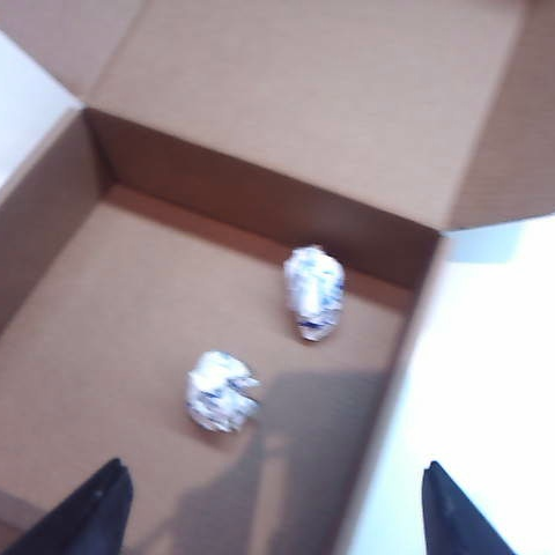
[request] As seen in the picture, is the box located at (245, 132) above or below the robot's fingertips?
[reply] Above
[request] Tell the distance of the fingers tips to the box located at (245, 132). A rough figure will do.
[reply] Around 20cm
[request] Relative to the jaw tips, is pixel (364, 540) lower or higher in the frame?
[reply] Lower
